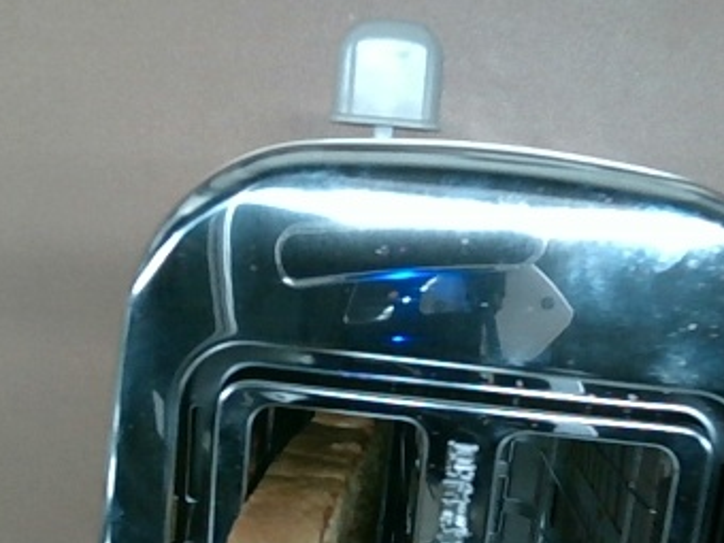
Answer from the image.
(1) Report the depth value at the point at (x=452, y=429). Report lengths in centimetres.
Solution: Looks like 16.7 centimetres.
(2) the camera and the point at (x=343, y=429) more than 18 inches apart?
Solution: Nope
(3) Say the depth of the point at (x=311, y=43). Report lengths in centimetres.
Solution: Roughly 34.4 centimetres from the viewpoint.
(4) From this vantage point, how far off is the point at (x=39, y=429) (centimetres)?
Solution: The point at (x=39, y=429) sits about 36.6 centimetres away.
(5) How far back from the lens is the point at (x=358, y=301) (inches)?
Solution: Close to 6.5 inches.
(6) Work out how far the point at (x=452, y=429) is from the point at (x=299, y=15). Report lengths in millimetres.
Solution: I'd say 226 millimetres.
